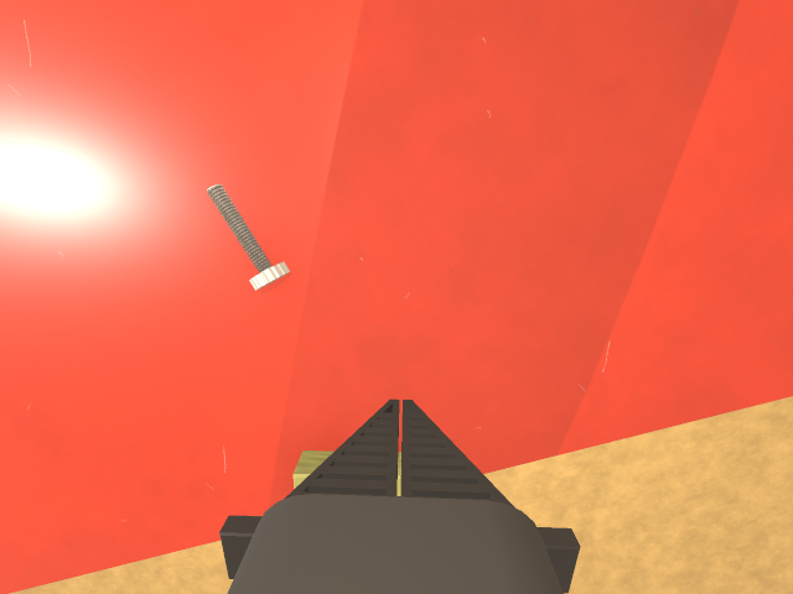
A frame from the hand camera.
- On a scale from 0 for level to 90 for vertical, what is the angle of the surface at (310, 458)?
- 90°.
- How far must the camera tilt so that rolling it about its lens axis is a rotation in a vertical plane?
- 78°.
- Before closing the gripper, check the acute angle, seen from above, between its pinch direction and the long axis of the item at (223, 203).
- 60°.
